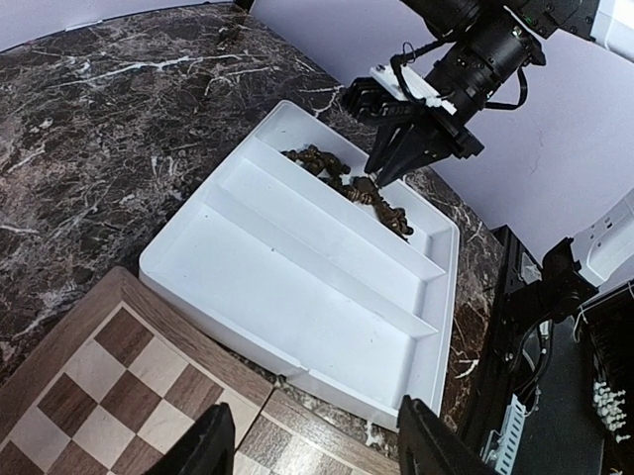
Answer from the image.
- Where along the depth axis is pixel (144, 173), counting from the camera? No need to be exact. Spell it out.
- Twenty-nine centimetres
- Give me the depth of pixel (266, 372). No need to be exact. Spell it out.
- Twenty-six centimetres
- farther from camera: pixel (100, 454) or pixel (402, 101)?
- Pixel (402, 101)
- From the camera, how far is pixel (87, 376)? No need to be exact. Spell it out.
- Seventeen centimetres
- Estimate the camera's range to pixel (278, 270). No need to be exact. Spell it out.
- Thirty-one centimetres
